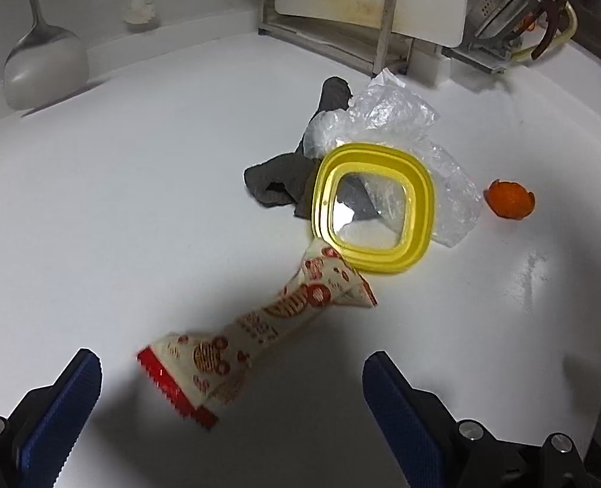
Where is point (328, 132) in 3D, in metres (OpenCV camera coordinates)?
(0.020, -0.073, 0.230)

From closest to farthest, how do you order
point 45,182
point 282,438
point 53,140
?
point 282,438 → point 45,182 → point 53,140

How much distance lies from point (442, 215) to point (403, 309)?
8.2cm

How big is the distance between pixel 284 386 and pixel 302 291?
0.048 meters

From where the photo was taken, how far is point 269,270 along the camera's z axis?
20.2 centimetres

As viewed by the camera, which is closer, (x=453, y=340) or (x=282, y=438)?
(x=282, y=438)

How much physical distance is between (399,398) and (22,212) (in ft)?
0.854

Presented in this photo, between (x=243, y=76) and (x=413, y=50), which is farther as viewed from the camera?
(x=413, y=50)

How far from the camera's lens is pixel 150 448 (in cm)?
12.8

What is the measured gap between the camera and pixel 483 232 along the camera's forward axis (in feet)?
0.833

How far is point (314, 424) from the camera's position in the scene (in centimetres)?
14.9

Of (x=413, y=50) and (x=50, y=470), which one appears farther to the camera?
(x=413, y=50)

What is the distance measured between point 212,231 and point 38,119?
0.844 feet

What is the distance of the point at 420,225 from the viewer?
0.210 m

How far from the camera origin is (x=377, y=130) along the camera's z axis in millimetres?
221

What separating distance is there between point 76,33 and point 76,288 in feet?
1.071

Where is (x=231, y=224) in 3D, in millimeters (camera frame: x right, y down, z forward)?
(-42, -12, 220)

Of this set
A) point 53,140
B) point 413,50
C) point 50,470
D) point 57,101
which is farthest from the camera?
point 413,50

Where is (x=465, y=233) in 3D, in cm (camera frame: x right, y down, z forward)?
(12.3, -0.8, 24.6)

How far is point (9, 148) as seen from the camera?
0.822 feet

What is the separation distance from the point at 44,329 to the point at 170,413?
84 mm

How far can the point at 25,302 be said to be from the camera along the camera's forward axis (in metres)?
0.159

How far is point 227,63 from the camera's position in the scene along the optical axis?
0.394 meters
